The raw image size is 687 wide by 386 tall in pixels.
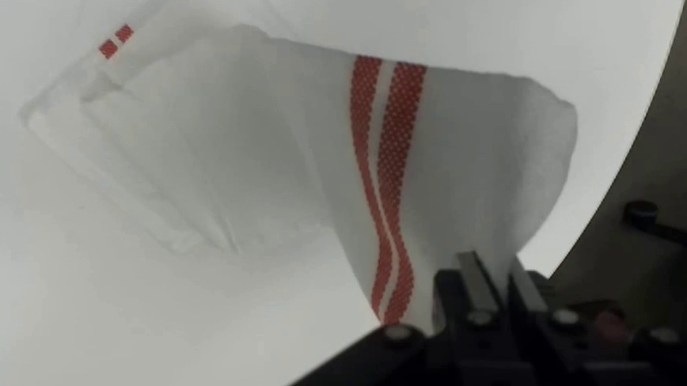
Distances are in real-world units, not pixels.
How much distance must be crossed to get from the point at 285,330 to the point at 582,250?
1.13 metres

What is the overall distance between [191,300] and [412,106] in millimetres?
316

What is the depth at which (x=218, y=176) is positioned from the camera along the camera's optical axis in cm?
41.6

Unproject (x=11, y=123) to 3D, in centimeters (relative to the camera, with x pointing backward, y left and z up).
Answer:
(-39.4, 21.4, 4.4)

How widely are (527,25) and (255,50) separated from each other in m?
0.18

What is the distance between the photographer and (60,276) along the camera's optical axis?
44.2cm

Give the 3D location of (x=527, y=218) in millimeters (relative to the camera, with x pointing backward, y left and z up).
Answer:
(-174, -56, -8)

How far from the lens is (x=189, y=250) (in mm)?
439

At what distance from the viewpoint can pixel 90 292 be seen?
0.45 metres

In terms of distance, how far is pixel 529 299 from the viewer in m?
0.14

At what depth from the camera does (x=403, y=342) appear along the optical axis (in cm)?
11.7

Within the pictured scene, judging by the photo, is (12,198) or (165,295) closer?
(12,198)

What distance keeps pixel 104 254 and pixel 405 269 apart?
11.98 inches

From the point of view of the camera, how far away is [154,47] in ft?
1.25

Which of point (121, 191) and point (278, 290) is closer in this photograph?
point (121, 191)

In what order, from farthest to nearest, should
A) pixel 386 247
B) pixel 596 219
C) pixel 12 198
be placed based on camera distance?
pixel 596 219, pixel 12 198, pixel 386 247

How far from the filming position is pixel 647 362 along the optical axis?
4.41 inches

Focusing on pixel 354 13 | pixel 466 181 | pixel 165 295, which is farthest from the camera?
pixel 165 295

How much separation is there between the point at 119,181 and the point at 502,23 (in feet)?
0.92

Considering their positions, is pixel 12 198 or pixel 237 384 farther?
pixel 237 384

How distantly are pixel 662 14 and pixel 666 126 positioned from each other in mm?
1028

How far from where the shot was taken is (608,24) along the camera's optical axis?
39.1 centimetres

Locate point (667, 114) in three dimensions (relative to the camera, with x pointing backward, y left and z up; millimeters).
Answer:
(-1268, -724, 176)
